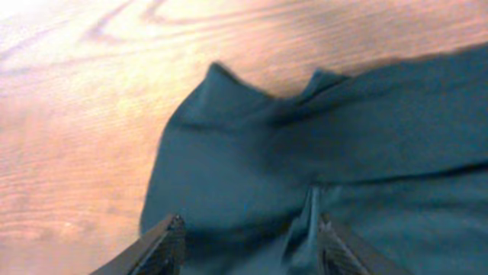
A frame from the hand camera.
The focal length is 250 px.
Could you estimate how far the garment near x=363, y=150 is from the camera? Answer: It's roughly 21.0 cm from the lens.
gripper to the garment: go left or go right? Answer: Confirmed: right.
